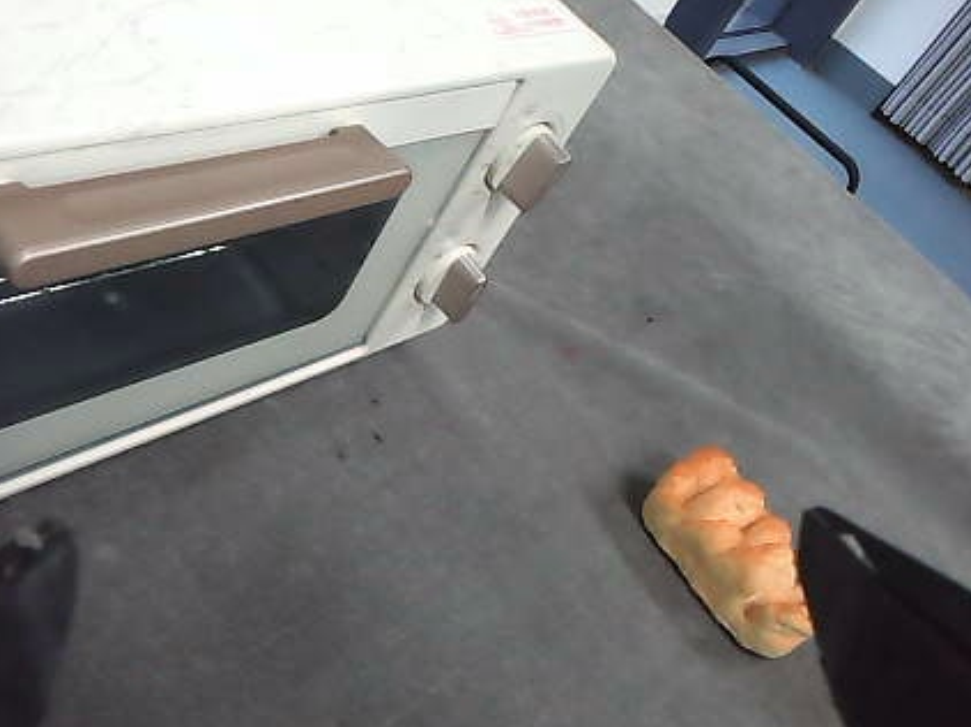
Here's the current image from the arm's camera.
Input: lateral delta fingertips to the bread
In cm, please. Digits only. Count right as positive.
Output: 13.1
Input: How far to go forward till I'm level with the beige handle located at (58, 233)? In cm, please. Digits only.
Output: 13.6
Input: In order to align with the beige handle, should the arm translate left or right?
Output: left
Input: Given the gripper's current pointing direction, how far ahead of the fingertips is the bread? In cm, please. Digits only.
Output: 34.2
